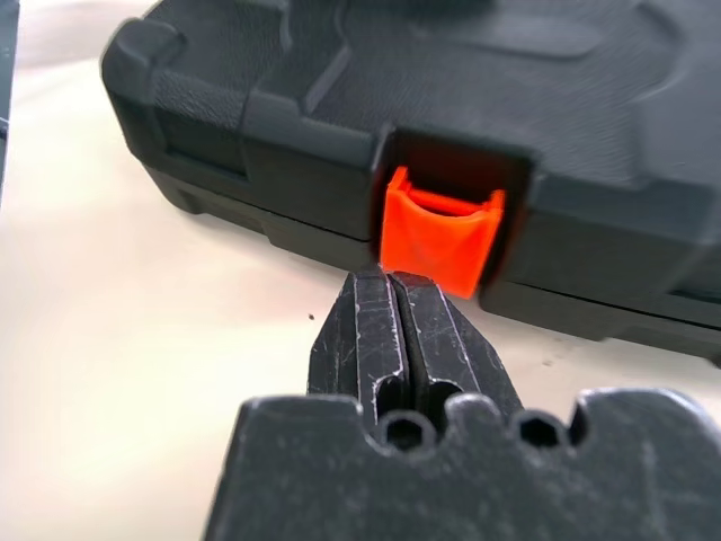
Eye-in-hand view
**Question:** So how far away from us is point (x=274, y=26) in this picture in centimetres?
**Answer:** 13.1cm

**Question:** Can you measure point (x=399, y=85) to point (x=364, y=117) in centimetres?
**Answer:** 1.5cm

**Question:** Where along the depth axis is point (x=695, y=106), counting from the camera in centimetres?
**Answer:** 10.5cm

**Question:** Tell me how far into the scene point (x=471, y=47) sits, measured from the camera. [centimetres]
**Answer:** 12.2cm

